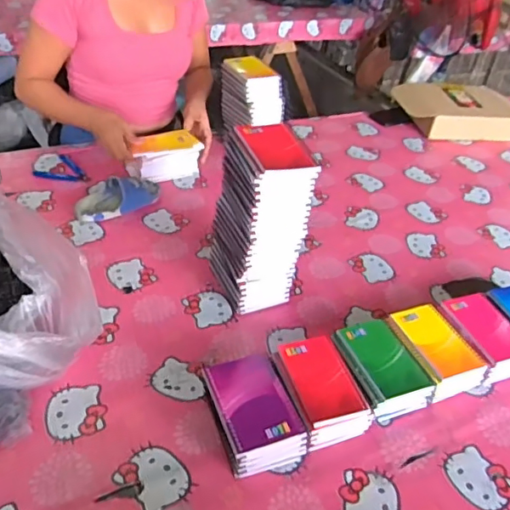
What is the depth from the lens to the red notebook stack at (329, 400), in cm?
75.0
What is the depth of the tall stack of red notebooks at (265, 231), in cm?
84.5
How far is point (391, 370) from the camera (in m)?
0.766
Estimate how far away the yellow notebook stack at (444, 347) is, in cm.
82.5
